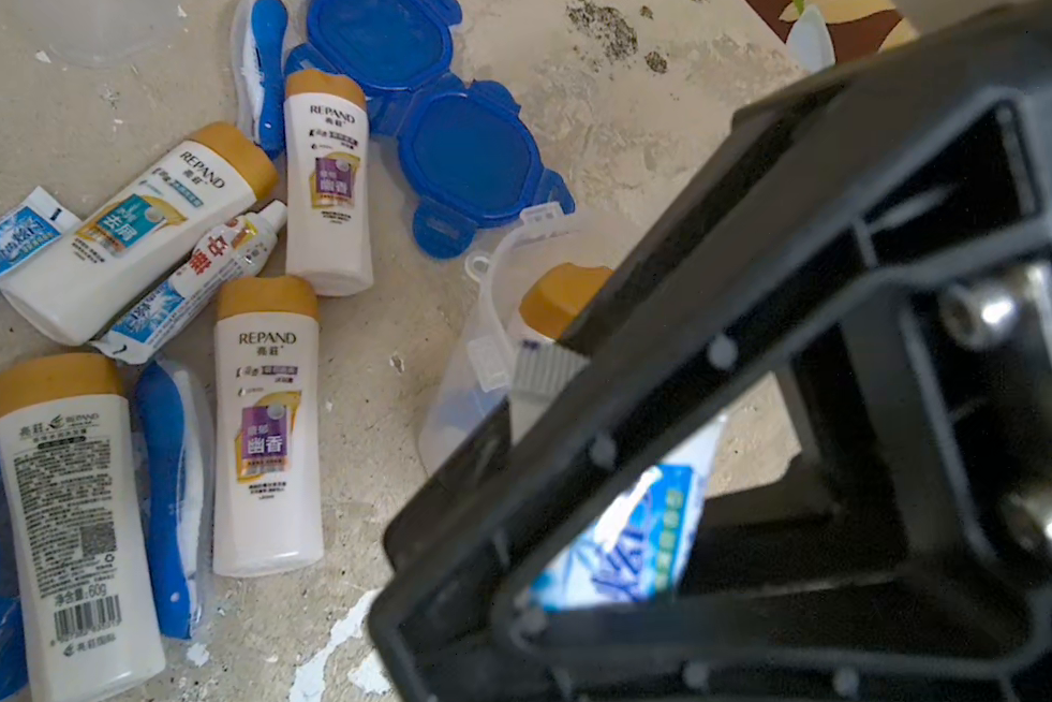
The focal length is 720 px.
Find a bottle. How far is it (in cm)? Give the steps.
Location: (59, 410)
Edge pixels: (52, 355), (101, 698)
Apparent size = √((101 - 52)² + (698 - 355)²) = 346 px
Actual size ≈ 11.9 cm
Depth = focal length × actual size / apparent size = 720 × 11.9 / 346 = 24.8 cm
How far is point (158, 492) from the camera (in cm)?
28.1
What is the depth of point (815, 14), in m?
0.64
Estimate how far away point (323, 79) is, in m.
0.38
